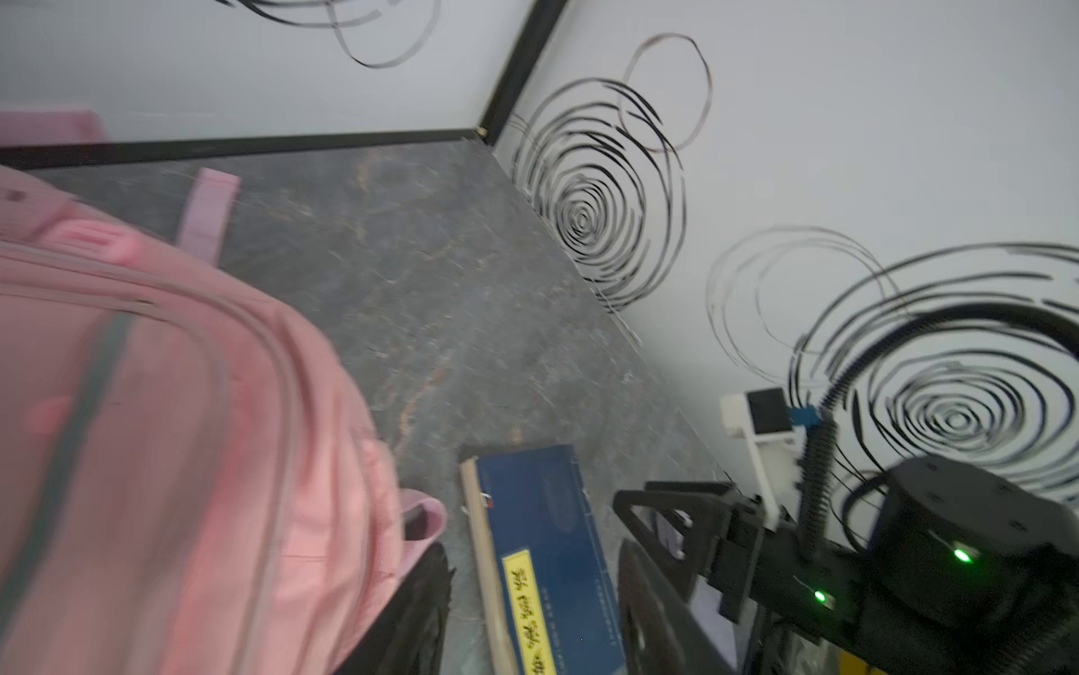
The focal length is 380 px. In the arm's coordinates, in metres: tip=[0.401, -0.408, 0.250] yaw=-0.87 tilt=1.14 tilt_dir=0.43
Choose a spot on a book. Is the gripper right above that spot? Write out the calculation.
Book: pixel (541, 566)
Where the gripper would land: (357, 600)
Error right in the picture ≈ 0.141 m
Error up in the picture ≈ 0.025 m
Picture right, in the arm's axes = (cos(yaw), sin(yaw)) = (cos(-0.87), sin(-0.87)) = (0.645, -0.764)
Picture up, in the arm's axes = (-sin(yaw), cos(yaw)) = (0.764, 0.645)
Move = error right * picture right + error up * picture up = 0.141 * (0.645, -0.764) + 0.025 * (0.764, 0.645) = (0.110, -0.092) m
Target = tip + move = (0.401, -0.408) + (0.110, -0.092) = (0.511, -0.500) m
Distance to move = sqrt(0.110^2 + (-0.092)^2) = 0.143 m
Lined up (within 0.02 m)? 0.143 >= 0.02, so no
